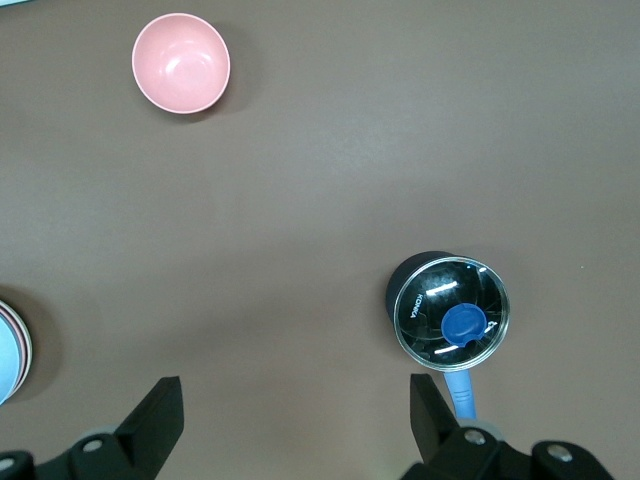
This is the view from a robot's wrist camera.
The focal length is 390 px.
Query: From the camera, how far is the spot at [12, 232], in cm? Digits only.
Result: 61.4
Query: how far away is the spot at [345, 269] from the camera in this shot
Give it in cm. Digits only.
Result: 64.0
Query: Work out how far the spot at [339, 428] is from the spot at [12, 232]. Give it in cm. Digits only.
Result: 63.2
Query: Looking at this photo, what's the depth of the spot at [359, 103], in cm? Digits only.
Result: 60.6
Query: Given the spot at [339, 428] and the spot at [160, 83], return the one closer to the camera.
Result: spot at [160, 83]
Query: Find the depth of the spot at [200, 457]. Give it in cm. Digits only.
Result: 67.2
